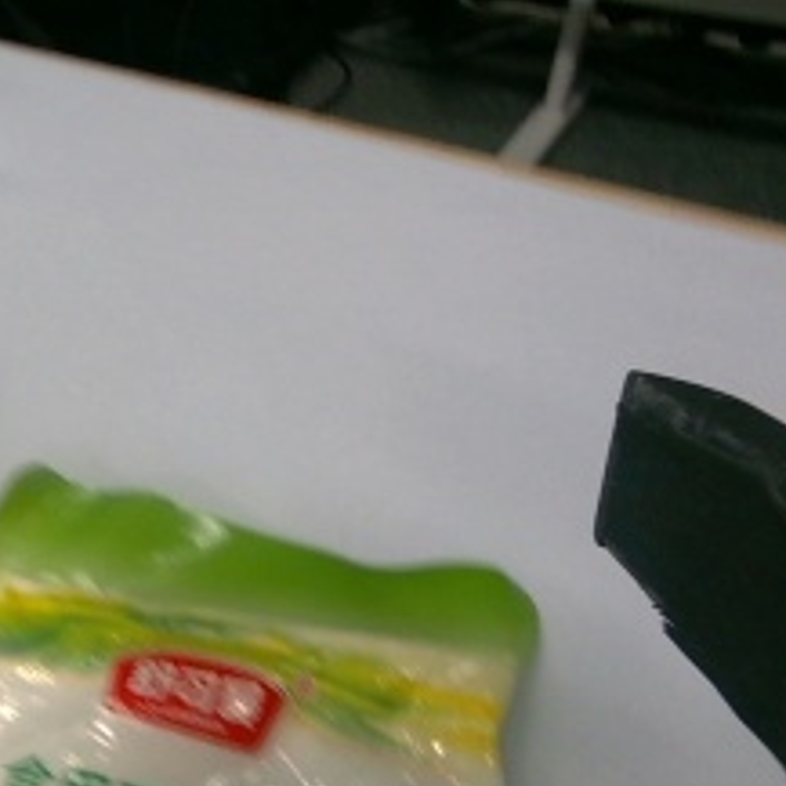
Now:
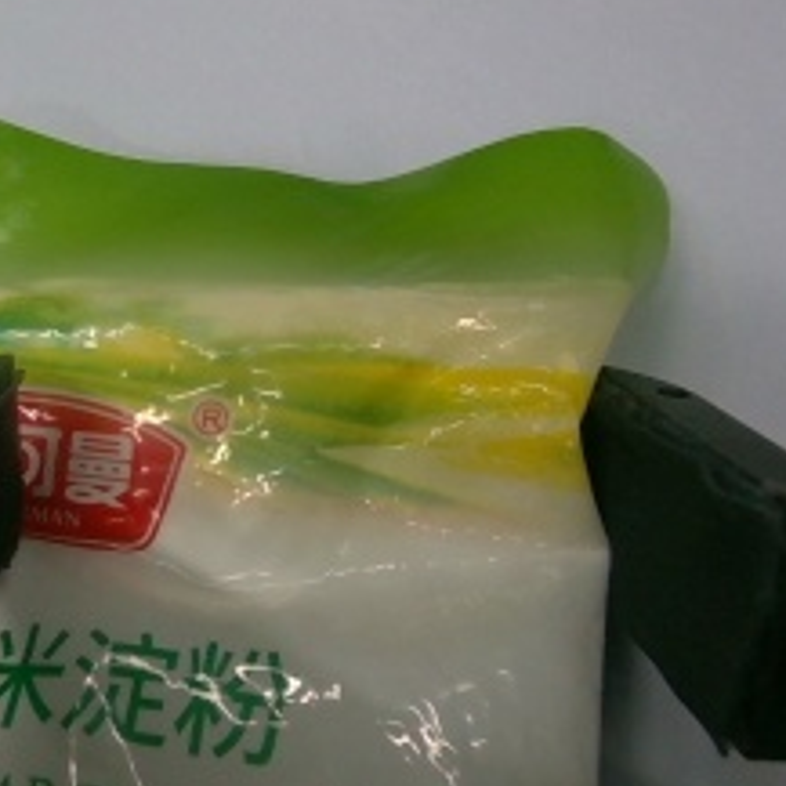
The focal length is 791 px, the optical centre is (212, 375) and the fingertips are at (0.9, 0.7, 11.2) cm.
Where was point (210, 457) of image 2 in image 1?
[301, 707]
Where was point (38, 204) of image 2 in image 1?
[185, 557]
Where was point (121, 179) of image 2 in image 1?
[238, 541]
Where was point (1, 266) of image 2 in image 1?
[171, 592]
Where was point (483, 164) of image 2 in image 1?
[440, 578]
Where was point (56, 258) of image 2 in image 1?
[202, 591]
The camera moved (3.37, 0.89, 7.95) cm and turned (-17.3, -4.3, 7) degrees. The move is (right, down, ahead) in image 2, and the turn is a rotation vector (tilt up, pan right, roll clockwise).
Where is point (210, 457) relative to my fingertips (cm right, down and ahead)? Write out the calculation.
In image 1: (301, 707)
Lens distortion: small
Without the rotation = (301, 707) rotated by (17.3, 4.3, -7) degrees = (377, 438)
Disparity in x = 377 − 210 = 167 px
Pixels from centre = 377 − 212 = 165 px
Depth = (focal length × move right − pixels from centre × move ahead) / disparity = (791 × 3.37 − 165 × 7.95) / 167 = (2665.67 − 1311.75) / 167 = 1353.92 / 167 = 8.1 cm
Right of the camera = (x − centre x) × depth / focal length = (210 − 212) × 8.1 / 791 = 0.0 cm
Down from the camera = (y − centre y) × depth / focal length = (457 − 375) × 8.1 / 791 = 0.8 cm
Offset = (right, down, depth) − fingertips = (0.0, 0.8, 8.1) − (0.9, 0.7, 11.2) = (-0.9, 0.1, -3.1) cm
Between the fingers? maybe
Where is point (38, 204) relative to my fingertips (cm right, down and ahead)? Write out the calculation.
In image 1: (185, 557)
Lens distortion: small
Without the rotation = (185, 557) rotated by (17.3, 4.3, -7) degrees = (252, 314)
Disparity in x = 252 − 38 = 214 px
Pixels from centre = 252 − 212 = 40 px
Depth = (focal length × move right − pixels from centre × move ahead) / disparity = (791 × 3.37 − 40 × 7.95) / 214 = (2665.67 − 318) / 214 = 2347.67 / 214 = 11.0 cm
Right of the camera = (x − centre x) × depth / focal length = (38 − 212) × 11.0 / 791 = -2.4 cm
Down from the camera = (y − centre y) × depth / focal length = (204 − 375) × 11.0 / 791 = -2.4 cm
Offset = (right, down, depth) − fingertips = (-2.4, -2.4, 11.0) − (0.9, 0.7, 11.2) = (-3.3, -3.1, -0.2) cm
Between the fingers? no
